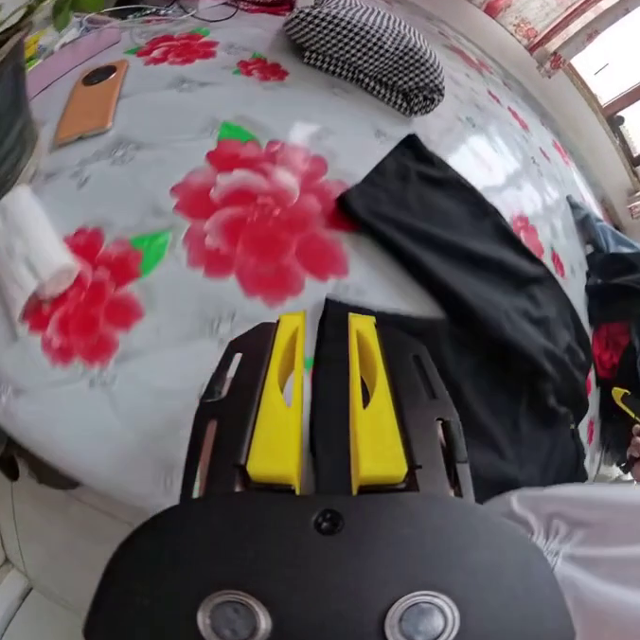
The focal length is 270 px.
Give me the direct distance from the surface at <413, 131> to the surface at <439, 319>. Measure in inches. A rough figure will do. Looks like 14 inches.
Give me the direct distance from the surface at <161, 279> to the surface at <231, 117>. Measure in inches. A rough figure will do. Looks like 9 inches.
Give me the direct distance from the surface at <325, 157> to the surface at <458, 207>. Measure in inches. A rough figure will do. Looks like 9 inches.
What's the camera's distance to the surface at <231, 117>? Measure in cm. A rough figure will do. I'd estimate 27 centimeters.
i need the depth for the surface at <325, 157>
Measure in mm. About 303 millimeters.
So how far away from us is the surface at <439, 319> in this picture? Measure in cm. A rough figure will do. The depth is 31 centimeters.
